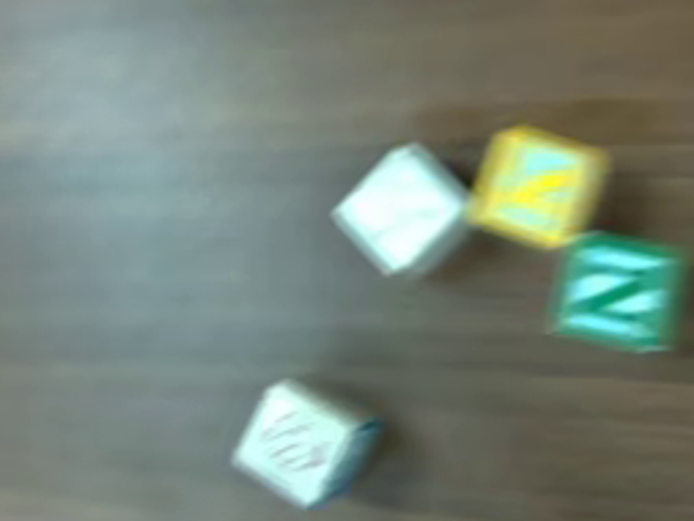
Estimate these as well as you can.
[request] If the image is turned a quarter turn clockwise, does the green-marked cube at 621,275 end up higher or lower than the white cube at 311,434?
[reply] Lower.
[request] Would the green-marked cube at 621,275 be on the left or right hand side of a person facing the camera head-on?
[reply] Left.
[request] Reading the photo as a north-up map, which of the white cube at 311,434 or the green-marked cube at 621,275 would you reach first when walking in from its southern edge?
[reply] The white cube.
